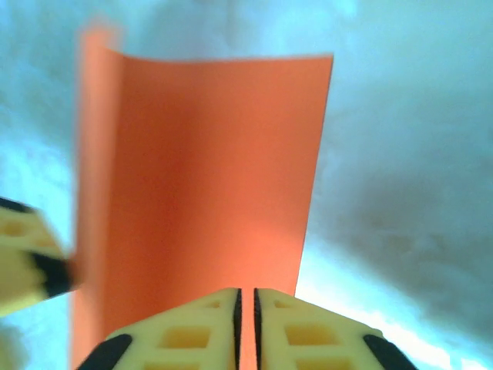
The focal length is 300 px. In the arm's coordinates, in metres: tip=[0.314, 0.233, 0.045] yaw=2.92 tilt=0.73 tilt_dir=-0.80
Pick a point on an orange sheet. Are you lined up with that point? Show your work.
Orange sheet: at (199, 150)
Where the gripper would land if lowered vertically: (301, 270)
Error right in the image ~ -0.052 m
Error up in the image ~ 0.049 m
Image right, in the arm's axes = (cos(yaw), sin(yaw)) = (cos(2.92), sin(2.92)) = (-0.976, 0.220)
Image up, in the arm's axes = (-sin(yaw), cos(yaw)) = (-0.220, -0.976)
Move = error right * image right + error up * image up = -0.052 * (-0.976, 0.220) + 0.049 * (-0.220, -0.976) = (0.040, -0.059) m
New position = tip + move = (0.314, 0.233) + (0.040, -0.059) = (0.354, 0.174) m
Length of the move = sqrt(0.040**2 + (-0.059)**2) = 0.071 m
Lined up (within 0.02 m)? 0.071 >= 0.02, so no
